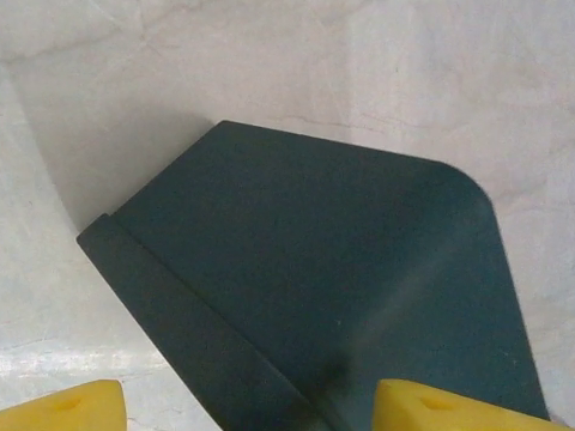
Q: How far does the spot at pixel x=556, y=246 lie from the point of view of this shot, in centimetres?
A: Approximately 41.1 cm.
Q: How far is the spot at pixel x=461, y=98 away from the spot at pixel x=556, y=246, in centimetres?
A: Approximately 19.7 cm.
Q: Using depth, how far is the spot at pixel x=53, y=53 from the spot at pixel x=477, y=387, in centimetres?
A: Approximately 16.8 cm.
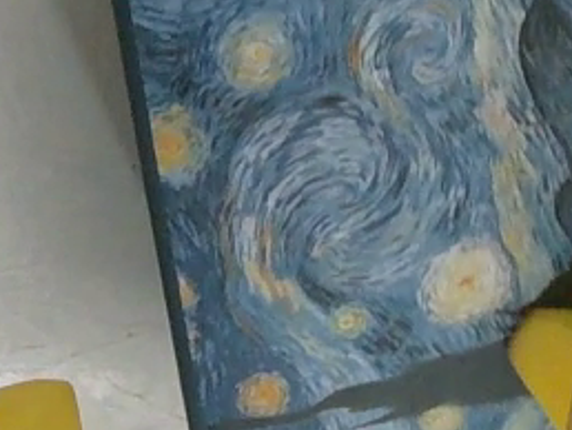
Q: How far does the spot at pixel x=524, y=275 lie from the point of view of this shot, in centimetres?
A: Approximately 21.1 cm.
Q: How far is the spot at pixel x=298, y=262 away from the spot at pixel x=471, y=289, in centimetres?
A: Approximately 4.4 cm.
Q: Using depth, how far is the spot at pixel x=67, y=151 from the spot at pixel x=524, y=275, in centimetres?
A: Approximately 12.6 cm.
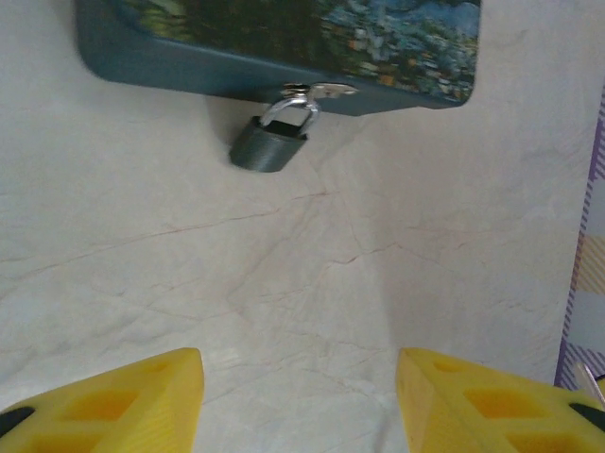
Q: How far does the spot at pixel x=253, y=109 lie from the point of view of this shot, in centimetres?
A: Approximately 20.0 cm.
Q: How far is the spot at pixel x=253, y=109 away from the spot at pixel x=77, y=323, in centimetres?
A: Approximately 13.5 cm.
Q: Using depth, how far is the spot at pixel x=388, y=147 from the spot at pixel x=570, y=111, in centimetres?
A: Approximately 34.2 cm.
